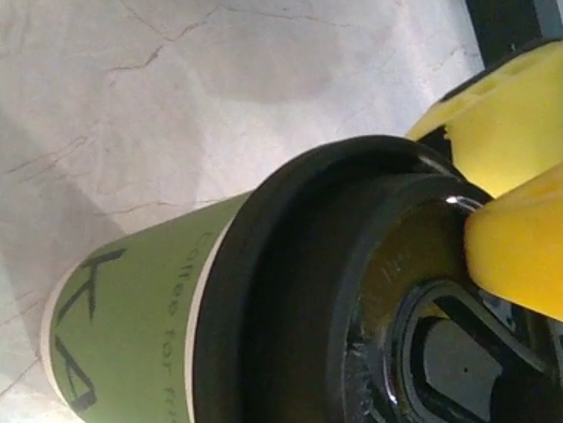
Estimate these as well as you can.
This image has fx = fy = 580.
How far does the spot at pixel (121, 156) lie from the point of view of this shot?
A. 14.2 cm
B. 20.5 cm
B. 20.5 cm
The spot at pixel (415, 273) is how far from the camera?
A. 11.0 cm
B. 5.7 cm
A. 11.0 cm
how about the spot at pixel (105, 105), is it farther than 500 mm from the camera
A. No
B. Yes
A. No
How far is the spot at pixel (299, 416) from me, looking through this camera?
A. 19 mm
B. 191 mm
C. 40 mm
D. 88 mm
D. 88 mm
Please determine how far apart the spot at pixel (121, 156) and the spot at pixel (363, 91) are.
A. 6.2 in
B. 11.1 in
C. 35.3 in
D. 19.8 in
A. 6.2 in
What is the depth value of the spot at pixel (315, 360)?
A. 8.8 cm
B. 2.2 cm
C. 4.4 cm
A. 8.8 cm
